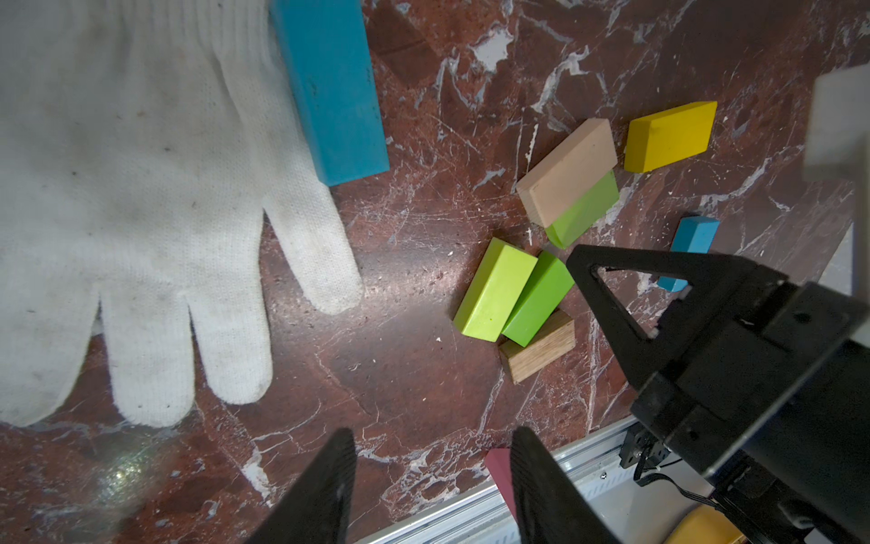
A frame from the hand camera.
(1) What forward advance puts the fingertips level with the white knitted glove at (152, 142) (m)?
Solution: 0.056 metres or so.
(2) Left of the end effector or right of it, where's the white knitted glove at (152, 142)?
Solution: The white knitted glove at (152, 142)? left.
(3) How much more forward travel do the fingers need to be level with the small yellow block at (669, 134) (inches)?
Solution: The small yellow block at (669, 134): 5.8 inches.
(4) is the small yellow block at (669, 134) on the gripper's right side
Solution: yes
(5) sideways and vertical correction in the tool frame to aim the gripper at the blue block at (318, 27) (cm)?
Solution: The in-plane displacement from the gripper axis to the blue block at (318, 27) amounts to 4.0 centimetres left and 11.1 centimetres up.
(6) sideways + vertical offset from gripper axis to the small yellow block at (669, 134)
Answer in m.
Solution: It's 0.151 metres right and 0.073 metres up in the gripper's frame.
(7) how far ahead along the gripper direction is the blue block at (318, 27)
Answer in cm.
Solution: Something like 7.0 centimetres.
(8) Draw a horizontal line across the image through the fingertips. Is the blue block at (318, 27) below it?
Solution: No.
